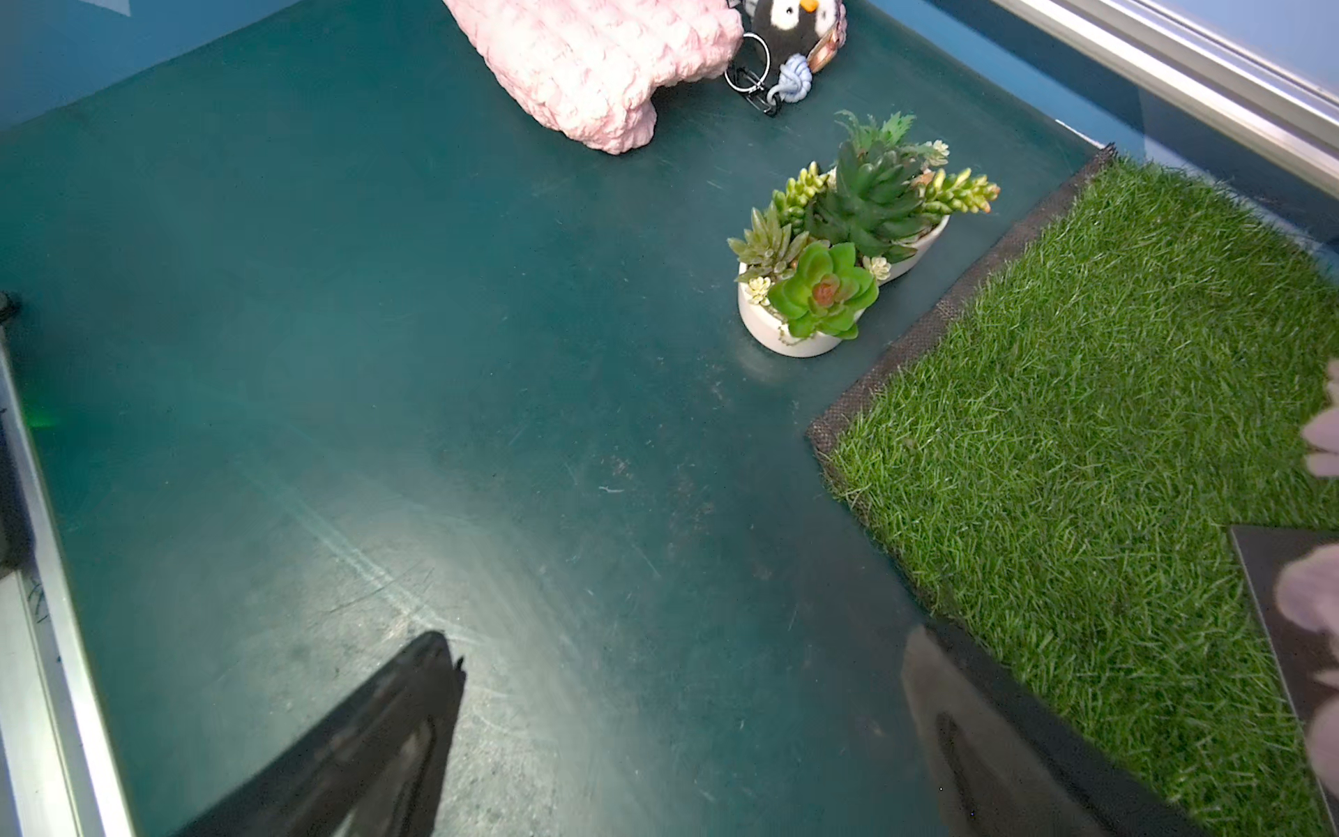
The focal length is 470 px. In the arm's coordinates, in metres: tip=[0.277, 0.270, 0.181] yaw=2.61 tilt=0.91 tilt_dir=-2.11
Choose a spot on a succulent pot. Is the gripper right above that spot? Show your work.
Succulent pot: at (927, 239)
Going straight down, the gripper lands at: (675, 654)
Gap right in the picture ≈ 0.159 m
Gap up in the picture ≈ 0.220 m
Picture right, in the arm's axes = (cos(yaw), sin(yaw)) = (cos(2.61), sin(2.61)) = (-0.862, 0.507)
Picture up, in the arm's axes = (-sin(yaw), cos(yaw)) = (-0.507, -0.862)
Move = gap right * picture right + gap up * picture up = 0.159 * (-0.862, 0.507) + 0.220 * (-0.507, -0.862) = (-0.249, -0.109) m
Target = tip + move = (0.277, 0.270) + (-0.249, -0.109) = (0.028, 0.161) m
Length of the move = sqrt((-0.249)^2 + (-0.109)^2) = 0.272 m
Lined up (within 0.02 m)? 0.272 >= 0.02, so no
